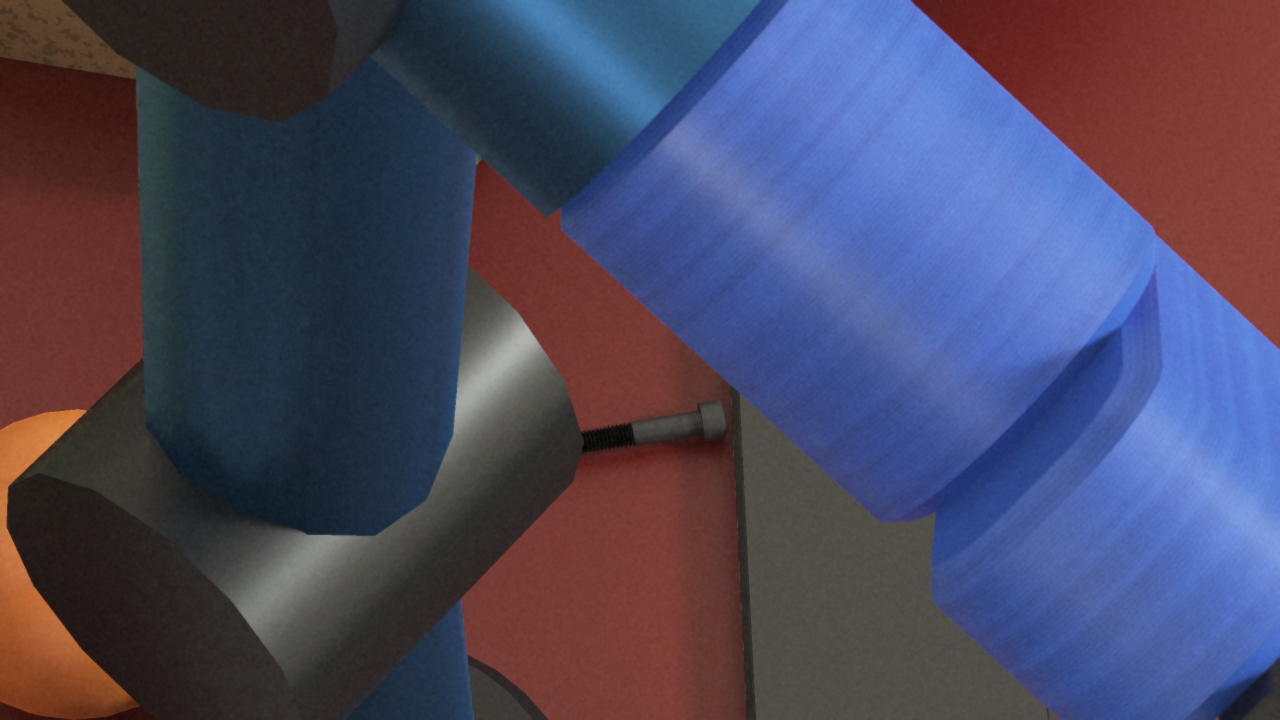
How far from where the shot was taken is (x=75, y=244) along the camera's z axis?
112.5 centimetres

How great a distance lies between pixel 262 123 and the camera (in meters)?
0.73

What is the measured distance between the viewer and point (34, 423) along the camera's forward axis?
102.1 centimetres

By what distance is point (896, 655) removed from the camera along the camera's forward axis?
1037 mm

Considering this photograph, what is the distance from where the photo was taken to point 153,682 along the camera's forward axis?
887 millimetres

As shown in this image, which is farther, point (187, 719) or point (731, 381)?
point (187, 719)

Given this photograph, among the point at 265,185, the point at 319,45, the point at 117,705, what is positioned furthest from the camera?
the point at 117,705

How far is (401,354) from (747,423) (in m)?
0.28

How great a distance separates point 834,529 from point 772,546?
0.049 feet

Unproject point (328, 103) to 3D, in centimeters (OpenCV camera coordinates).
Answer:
(-4.9, -4.1, 72.7)

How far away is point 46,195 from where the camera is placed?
113.5cm

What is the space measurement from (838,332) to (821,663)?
40.5 centimetres

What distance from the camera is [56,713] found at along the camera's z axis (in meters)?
1.02

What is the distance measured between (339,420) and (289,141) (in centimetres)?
8.8

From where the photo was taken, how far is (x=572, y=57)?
632 millimetres

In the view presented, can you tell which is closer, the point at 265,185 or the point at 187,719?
the point at 265,185

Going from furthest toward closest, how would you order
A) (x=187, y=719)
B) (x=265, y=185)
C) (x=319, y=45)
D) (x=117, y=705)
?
(x=117, y=705) > (x=187, y=719) > (x=265, y=185) > (x=319, y=45)

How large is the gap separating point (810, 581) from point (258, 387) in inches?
10.76

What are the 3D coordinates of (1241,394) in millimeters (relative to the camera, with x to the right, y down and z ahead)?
(85, 5, 650)

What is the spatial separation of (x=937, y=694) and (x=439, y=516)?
0.20 m

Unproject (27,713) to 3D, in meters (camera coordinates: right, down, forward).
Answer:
(-0.139, 0.080, 1.045)

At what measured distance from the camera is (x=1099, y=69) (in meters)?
1.15
